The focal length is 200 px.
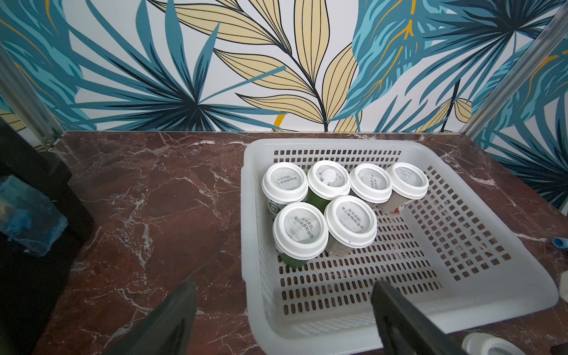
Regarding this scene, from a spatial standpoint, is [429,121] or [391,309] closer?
[391,309]

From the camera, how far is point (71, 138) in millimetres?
417

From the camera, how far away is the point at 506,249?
0.26m

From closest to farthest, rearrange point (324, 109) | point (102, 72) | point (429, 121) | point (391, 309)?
point (391, 309)
point (102, 72)
point (324, 109)
point (429, 121)

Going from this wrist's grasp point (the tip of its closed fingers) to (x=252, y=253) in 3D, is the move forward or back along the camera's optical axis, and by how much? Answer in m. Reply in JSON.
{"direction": "forward", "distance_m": 0.107}

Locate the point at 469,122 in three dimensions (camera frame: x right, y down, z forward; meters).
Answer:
(0.645, -0.174, 0.687)

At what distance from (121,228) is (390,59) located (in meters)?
0.65

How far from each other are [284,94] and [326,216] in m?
0.34

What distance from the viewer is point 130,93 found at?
0.43 m

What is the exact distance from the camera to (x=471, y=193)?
30.9 centimetres

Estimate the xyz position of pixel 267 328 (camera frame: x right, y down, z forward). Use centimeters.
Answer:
(-1.3, 11.7, 16.3)

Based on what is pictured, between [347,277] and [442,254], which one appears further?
[442,254]

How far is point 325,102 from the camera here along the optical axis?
53.9cm

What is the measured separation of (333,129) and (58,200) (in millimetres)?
579

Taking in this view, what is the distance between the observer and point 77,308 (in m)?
0.24

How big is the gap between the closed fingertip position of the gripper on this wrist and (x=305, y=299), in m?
0.21

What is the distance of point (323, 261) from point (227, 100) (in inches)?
15.63

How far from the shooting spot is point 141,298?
0.25m

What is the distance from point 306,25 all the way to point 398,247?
44.2 centimetres

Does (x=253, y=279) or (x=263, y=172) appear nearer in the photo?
(x=253, y=279)

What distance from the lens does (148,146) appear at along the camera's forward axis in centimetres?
43.3

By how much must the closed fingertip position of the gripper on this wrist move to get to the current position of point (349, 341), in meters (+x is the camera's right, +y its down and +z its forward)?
(0.055, 0.078, 0.070)

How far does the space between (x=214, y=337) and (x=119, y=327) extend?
10.9 centimetres

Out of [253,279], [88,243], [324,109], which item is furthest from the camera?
[324,109]

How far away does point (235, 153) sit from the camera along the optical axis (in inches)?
17.95

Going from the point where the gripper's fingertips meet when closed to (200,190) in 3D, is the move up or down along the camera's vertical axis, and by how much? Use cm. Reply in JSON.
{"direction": "up", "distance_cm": 2.6}

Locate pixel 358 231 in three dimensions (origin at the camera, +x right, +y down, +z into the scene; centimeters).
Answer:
(10.2, 7.0, 27.1)
